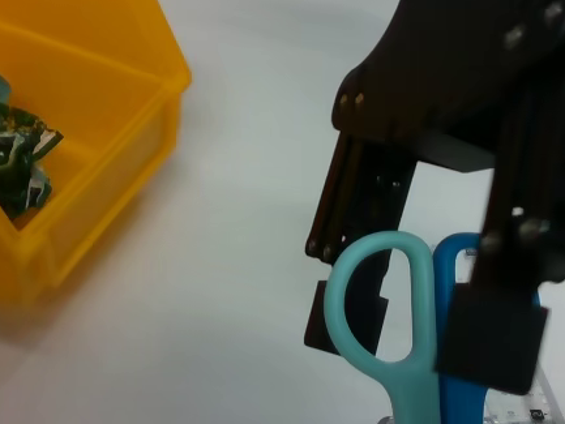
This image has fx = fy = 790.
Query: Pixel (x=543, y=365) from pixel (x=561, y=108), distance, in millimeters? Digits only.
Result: 211
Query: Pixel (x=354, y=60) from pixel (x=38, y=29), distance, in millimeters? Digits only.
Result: 210
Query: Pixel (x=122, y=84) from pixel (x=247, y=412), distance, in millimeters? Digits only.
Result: 168
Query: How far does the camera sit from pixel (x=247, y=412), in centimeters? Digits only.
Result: 32.0
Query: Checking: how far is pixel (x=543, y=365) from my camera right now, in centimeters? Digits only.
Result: 35.6
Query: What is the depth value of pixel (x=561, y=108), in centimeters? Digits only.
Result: 17.3
